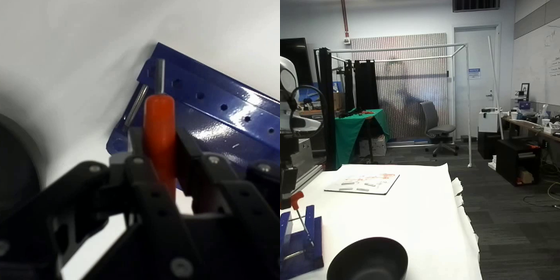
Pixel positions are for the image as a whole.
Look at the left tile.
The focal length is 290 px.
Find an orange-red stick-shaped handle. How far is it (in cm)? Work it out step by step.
Location: (159, 118)
Endpoints: (143, 130), (175, 129)
Size in pixels = sqrt((175 - 143)^2 + (130 - 129)^2) = 32 px
True size ≈ 1.7 cm
Distance from the camera = focal length * true size / size in pixels = 290 * 1.7 / 32 = 15.4 cm
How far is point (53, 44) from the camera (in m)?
0.343
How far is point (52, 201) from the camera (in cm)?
9.9
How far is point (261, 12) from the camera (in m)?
0.308
